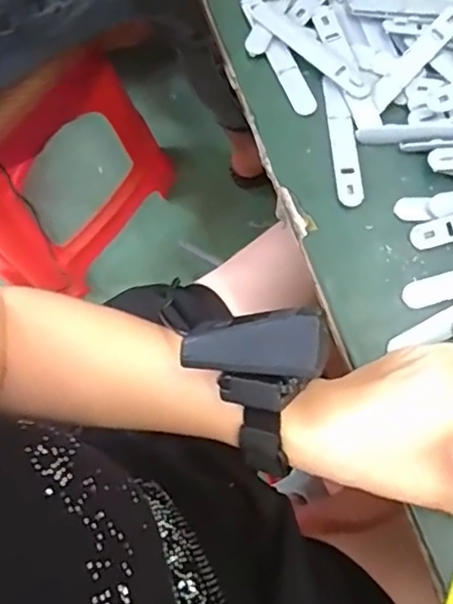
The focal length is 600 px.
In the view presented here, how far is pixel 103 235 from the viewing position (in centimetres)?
105.8

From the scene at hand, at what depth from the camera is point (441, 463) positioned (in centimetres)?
28.1

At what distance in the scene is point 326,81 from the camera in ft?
1.25

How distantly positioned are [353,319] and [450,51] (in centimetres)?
18.1

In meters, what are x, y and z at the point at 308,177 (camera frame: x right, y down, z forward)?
(0.051, -0.078, 0.366)

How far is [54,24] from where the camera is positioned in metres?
0.59

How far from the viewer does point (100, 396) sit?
34.6cm

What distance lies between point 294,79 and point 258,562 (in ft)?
1.18

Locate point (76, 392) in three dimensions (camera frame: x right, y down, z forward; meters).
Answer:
(-0.082, 0.049, 0.347)

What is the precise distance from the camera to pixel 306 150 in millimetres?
371

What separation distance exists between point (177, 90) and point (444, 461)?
1124 mm

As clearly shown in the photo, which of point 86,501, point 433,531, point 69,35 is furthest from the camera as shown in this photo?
point 69,35

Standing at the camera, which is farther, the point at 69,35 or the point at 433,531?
the point at 69,35

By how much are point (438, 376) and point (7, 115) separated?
60.9 cm

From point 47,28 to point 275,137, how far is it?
0.34m

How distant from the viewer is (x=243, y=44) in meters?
0.39

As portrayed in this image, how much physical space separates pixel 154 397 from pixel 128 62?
1.05 metres

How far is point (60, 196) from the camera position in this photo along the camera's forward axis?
3.894 ft

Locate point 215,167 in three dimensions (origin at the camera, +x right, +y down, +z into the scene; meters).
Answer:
(-0.019, -0.267, 1.166)

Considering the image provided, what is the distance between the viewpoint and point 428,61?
0.36 metres

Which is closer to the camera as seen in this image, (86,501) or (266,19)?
(86,501)

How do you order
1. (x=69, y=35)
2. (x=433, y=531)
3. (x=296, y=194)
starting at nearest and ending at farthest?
(x=433, y=531) < (x=296, y=194) < (x=69, y=35)
